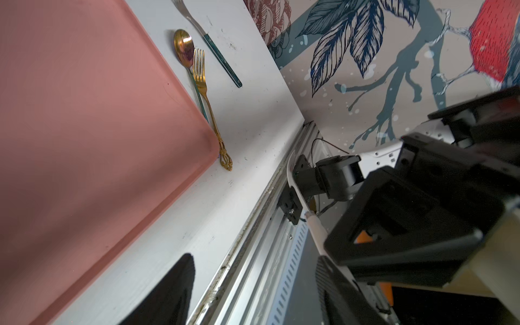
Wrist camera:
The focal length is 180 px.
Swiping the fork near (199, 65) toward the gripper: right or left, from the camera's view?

Right.

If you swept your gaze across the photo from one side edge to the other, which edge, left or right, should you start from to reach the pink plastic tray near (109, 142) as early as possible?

Left.

